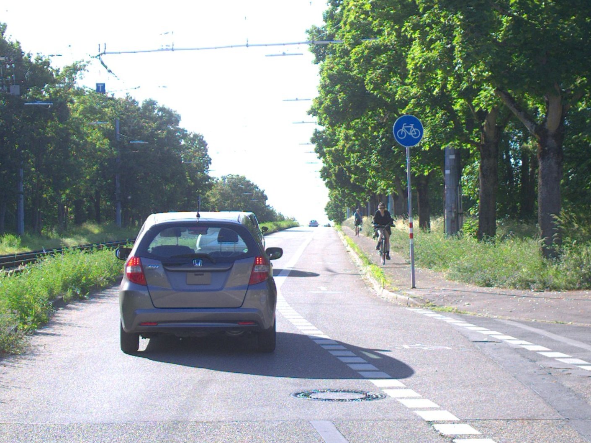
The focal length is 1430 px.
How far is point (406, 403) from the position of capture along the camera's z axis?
11.3 meters

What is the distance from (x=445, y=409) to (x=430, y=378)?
1992mm

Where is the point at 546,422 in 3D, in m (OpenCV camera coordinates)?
(1.81, 1.44, 10.35)

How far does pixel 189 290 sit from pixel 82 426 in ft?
14.2

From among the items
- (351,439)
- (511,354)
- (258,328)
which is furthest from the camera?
(511,354)

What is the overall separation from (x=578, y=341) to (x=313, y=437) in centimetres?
808

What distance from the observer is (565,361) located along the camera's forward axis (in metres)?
14.8

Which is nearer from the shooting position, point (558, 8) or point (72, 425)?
point (72, 425)

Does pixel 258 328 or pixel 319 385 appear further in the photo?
pixel 258 328

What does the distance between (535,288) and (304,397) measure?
14.1m

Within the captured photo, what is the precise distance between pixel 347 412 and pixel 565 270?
16284mm

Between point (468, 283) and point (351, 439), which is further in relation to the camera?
point (468, 283)

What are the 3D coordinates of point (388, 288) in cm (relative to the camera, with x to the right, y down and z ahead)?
(185, 132, 2854)

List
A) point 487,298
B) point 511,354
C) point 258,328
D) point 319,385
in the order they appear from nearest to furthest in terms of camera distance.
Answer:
1. point 319,385
2. point 258,328
3. point 511,354
4. point 487,298

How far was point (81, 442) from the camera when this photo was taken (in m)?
9.29

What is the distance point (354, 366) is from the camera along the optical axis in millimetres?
13974

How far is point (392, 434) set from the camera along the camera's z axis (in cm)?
966

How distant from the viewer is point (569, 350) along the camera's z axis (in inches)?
626

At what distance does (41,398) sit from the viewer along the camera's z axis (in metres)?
11.4

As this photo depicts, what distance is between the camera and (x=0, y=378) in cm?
1272

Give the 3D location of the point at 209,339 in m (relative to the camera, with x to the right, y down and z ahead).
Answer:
(-0.88, 1.19, 14.55)

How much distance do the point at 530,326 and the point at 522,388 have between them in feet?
23.3

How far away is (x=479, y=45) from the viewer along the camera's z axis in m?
24.2
